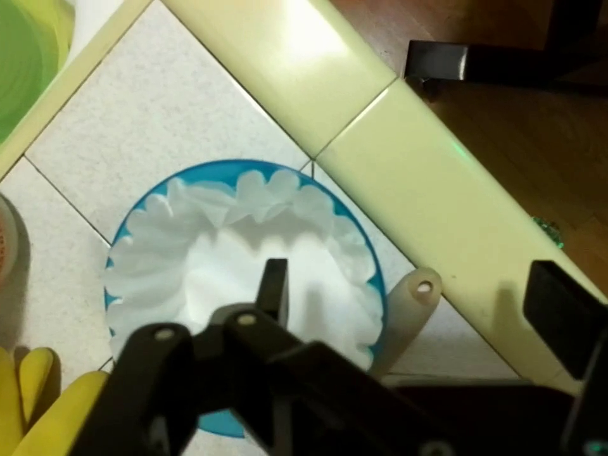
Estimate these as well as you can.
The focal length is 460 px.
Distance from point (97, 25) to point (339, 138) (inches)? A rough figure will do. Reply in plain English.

Measured in 3D, the distance from point (339, 138) to point (97, 25) is 5 inches.

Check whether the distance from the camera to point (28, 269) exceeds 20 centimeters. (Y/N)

Y

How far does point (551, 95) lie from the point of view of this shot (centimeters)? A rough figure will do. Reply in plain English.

From the lens, point (551, 95) is about 100 centimeters away.

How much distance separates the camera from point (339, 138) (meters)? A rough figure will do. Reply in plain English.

Looking through the camera, point (339, 138) is about 0.22 meters away.

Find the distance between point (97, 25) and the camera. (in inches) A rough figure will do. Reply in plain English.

Point (97, 25) sits 10 inches from the camera.

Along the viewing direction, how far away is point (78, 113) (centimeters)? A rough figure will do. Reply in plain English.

Along the camera's viewing axis, point (78, 113) is 24 centimeters out.

